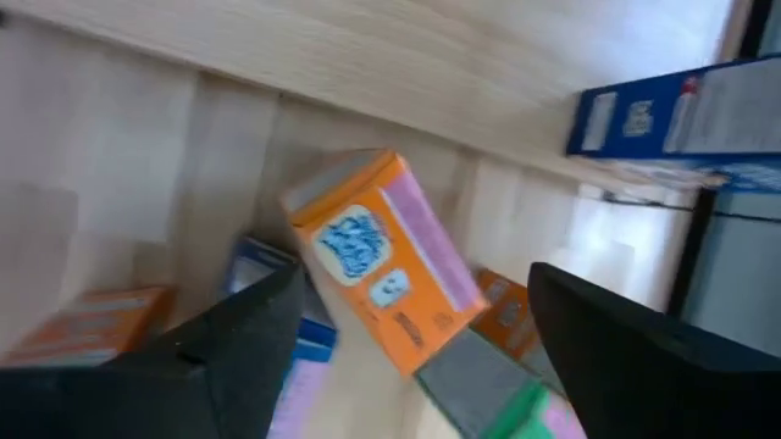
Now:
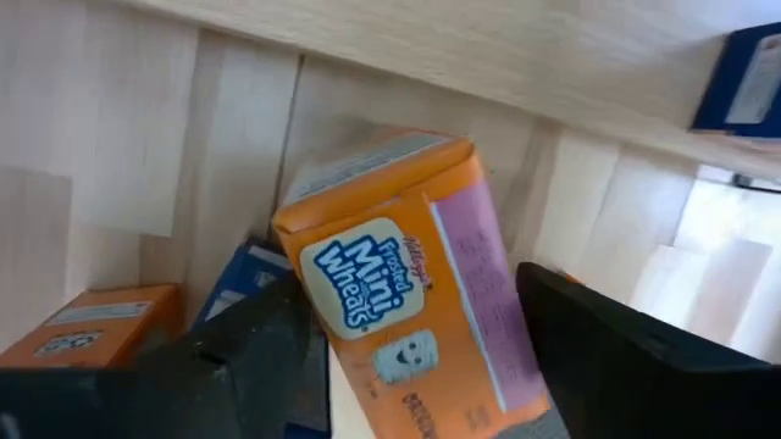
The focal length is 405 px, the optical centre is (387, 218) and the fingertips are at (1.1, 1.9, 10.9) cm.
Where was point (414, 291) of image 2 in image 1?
[384, 245]
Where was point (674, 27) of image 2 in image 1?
[547, 86]
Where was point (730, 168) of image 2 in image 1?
[596, 185]
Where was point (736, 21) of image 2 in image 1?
[585, 84]
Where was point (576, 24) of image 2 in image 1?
[484, 83]
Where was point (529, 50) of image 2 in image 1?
[451, 98]
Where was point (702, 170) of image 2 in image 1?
[581, 189]
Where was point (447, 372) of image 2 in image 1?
[416, 292]
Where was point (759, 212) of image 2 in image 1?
[623, 220]
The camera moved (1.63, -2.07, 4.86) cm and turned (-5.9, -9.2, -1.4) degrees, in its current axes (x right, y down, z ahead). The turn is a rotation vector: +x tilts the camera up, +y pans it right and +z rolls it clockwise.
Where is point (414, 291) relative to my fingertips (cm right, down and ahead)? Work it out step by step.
Match in image 1: (384, 245)
Lens distortion: small
With the camera's turn undone = (384, 245) rotated by (5.9, 9.2, 1.4) degrees = (449, 204)
Shift in y = 204 − 291 = -87 px
Pixels from centre = 204 − 218 = -14 px
Depth = (focal length × move down − pixels from centre × move ahead) ÷ shift = (405 × (-2.07) − (-14) × 4.86) ÷ (-87) = (-838.35 − (-68.04)) ÷ (-87) = -770.31 ÷ (-87) = 8.9 cm
Right of the camera = (x − centre x) × depth ÷ focal length = (414 − 387) × 8.9 ÷ 405 = 0.6 cm
Down from the camera = (y − centre y) × depth ÷ focal length = (291 − 218) × 8.9 ÷ 405 = 1.6 cm
Offset = (right, down, depth) − fingertips = (0.6, 1.6, 8.9) − (1.1, 1.9, 10.9) = (-0.5, -0.3, -2.0) cm
Between the fingers? yes
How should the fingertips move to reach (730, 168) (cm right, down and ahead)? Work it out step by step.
Match in image 1: (596, 185)
Lens distortion: small, but the shift is too small to rely on once the turn is undone
Estimated depth ≈ 18.6 cm
Right of the camera ≈ 16.0 cm
Down from the camera ≈ -2.3 cm
Offset = (right, down, depth) − fingertips = (16.0, -2.3, 18.6) − (1.1, 1.9, 10.9) = (14.9, -4.2, 7.7) cm
Between the fingers? no
